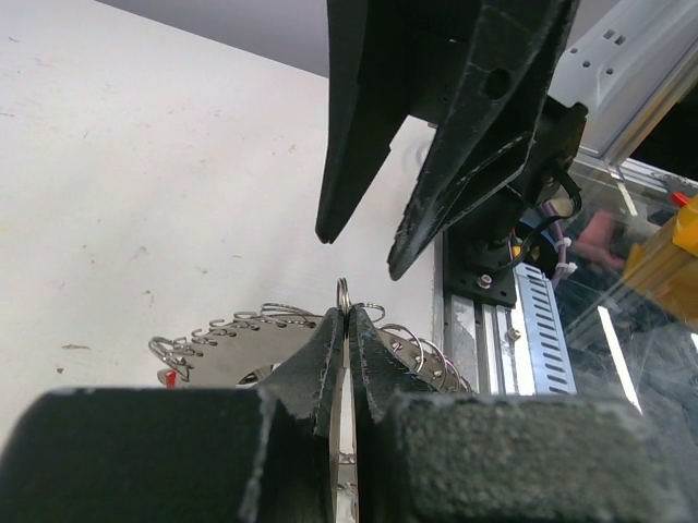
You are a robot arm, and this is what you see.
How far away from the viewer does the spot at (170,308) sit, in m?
About 0.298 m from the camera.
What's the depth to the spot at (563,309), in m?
Its depth is about 0.411 m.
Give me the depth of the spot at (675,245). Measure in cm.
55.5 cm or so.
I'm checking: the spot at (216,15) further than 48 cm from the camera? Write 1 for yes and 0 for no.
1
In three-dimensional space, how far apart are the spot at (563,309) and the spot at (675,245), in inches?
Estimated: 10.8 in.
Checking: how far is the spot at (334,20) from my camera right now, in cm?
About 15.1 cm.
